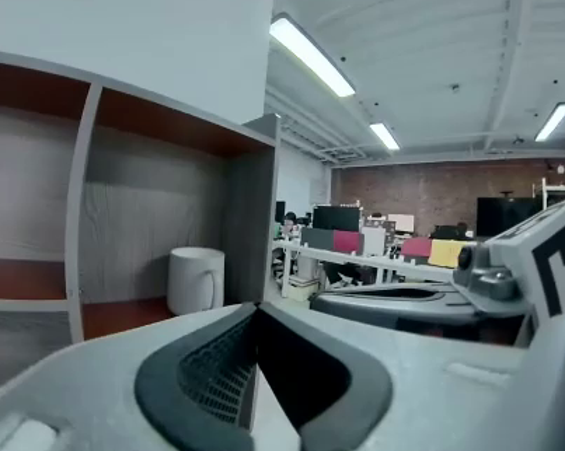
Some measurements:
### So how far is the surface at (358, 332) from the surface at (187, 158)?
357 millimeters.

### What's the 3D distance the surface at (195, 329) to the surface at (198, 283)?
204 millimeters.

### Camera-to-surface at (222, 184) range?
395 millimeters.

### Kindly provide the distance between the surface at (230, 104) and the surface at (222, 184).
173 millimeters.

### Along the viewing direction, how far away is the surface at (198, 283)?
268 millimeters.

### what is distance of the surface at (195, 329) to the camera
81 millimeters.

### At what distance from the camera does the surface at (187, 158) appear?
334 millimeters.

